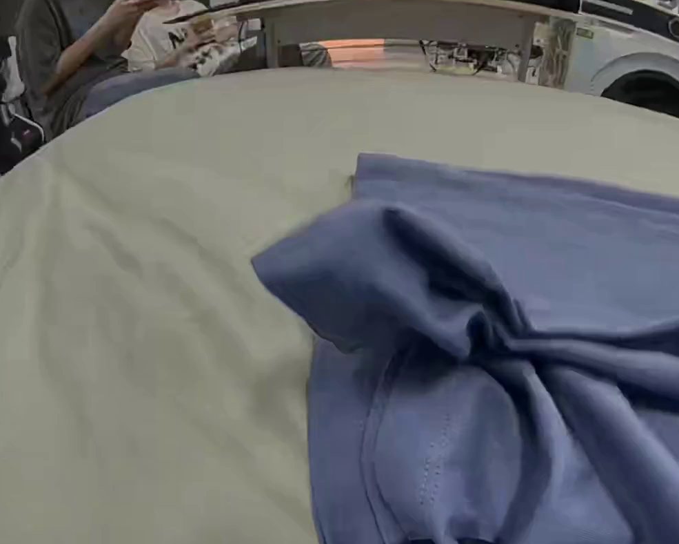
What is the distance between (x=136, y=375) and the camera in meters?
0.157

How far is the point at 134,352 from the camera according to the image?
0.167 meters

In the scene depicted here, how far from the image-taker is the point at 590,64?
901 mm

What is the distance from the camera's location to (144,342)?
6.70 inches

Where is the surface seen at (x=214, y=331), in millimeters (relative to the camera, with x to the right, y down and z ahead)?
(-55, 23, 169)

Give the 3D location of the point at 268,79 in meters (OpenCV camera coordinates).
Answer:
(-0.158, -0.389, 0.749)

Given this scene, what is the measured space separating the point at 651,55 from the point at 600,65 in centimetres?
16.2

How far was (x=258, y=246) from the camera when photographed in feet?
0.688

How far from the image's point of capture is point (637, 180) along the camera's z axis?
290 mm

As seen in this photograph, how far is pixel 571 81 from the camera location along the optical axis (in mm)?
955

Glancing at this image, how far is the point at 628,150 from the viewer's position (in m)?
0.367

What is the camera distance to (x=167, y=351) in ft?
0.538

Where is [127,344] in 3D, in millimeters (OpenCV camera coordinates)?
(-102, 28, 171)
